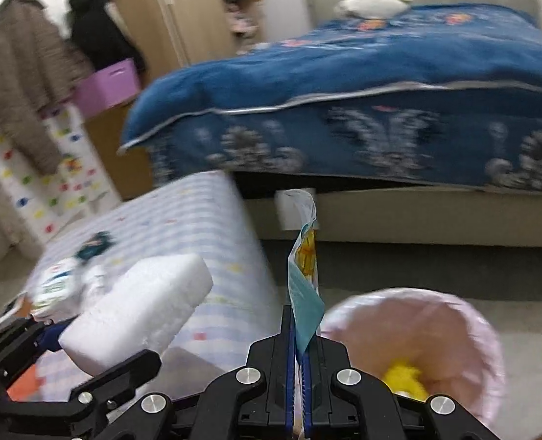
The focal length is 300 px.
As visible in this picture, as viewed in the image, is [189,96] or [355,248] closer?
[189,96]

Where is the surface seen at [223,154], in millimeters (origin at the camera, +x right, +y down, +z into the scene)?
(-110, -149, 673)

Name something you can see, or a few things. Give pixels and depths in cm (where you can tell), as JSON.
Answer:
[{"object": "yellow scrap", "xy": [406, 378], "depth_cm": 43.9}, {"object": "pink-lined trash bin", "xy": [465, 326], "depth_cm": 33.1}, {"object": "flat plastic snack wrapper", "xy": [306, 272]}]

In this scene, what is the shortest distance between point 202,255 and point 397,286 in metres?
0.569

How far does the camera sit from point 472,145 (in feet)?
1.421

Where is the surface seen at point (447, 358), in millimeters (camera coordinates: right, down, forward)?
(277, 216, 382)

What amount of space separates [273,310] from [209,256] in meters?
0.138

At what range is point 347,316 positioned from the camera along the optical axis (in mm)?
408

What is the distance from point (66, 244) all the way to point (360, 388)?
0.674 meters

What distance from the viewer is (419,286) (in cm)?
71.5

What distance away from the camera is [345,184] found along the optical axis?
2.054 ft

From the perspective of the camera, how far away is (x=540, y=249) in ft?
2.084

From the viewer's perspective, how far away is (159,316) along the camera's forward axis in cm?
16.1

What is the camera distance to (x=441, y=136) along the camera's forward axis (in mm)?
451

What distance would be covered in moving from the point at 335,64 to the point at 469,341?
50.0 centimetres

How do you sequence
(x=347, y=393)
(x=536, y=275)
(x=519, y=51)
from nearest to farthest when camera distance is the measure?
(x=347, y=393) < (x=519, y=51) < (x=536, y=275)

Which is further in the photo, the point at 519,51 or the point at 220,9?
the point at 220,9

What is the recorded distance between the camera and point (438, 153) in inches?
18.64
